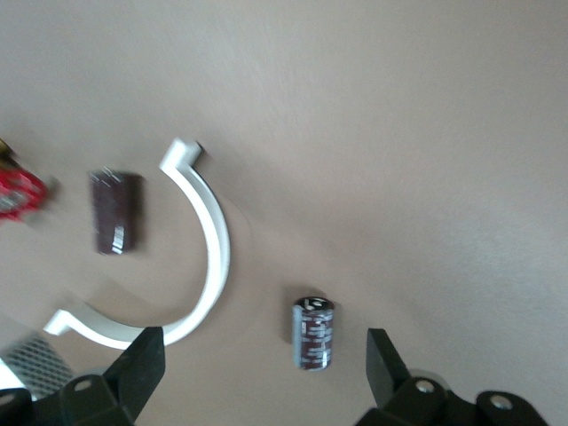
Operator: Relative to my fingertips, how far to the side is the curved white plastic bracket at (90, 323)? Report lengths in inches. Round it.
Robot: 6 in to the left.
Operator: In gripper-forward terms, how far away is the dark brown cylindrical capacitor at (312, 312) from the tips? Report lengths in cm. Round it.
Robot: ~8 cm.
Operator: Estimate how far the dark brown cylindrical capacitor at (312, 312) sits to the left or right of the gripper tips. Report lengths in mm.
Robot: 29 mm to the right.
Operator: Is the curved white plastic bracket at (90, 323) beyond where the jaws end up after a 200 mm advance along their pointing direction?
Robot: No.
